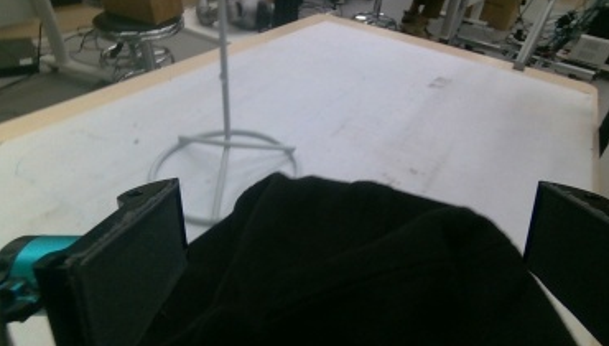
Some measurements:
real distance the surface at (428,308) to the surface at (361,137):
0.281 m
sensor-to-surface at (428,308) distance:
0.141 m
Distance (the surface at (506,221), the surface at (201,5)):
2.635 m
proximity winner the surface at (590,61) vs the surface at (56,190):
the surface at (56,190)
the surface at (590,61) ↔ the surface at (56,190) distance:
3.098 m
